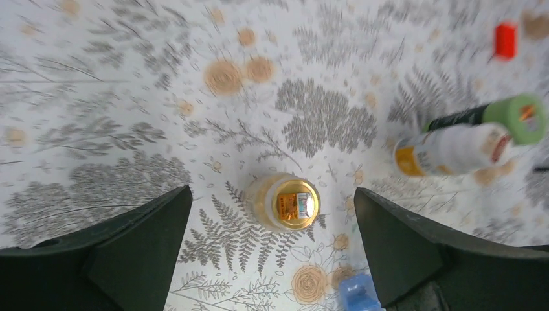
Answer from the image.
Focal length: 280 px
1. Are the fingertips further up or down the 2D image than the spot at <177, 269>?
up
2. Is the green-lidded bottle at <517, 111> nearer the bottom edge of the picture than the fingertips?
no
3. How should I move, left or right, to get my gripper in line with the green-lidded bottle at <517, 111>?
right
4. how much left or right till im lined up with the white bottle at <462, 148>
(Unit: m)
right: 0.173
